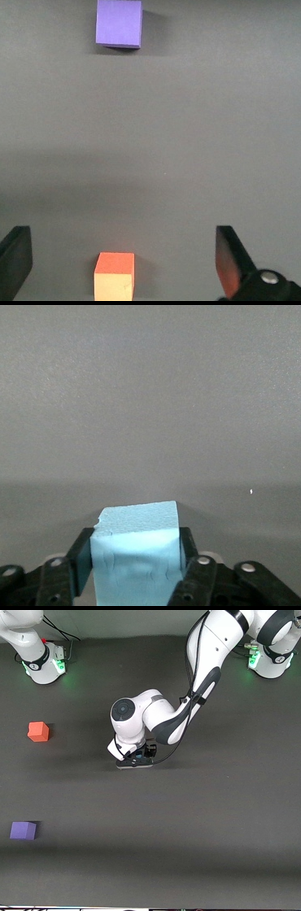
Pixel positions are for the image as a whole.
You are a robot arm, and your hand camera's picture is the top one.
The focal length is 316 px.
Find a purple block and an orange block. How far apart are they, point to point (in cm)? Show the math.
Purple block: pixel (120, 23), depth: about 43.8 cm
Orange block: pixel (115, 280), depth: about 49.6 cm
Gap across the image: about 38.8 cm
Depth gap = 49.6 - 43.8 = 5.8 cm
Distance = sqrt(gap across the image^2 + depth gap^2) = sqrt(38.8^2 + 5.8^2) = 39.2 cm
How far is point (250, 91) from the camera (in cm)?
49.8
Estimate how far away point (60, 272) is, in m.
0.569
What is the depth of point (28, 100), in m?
0.522
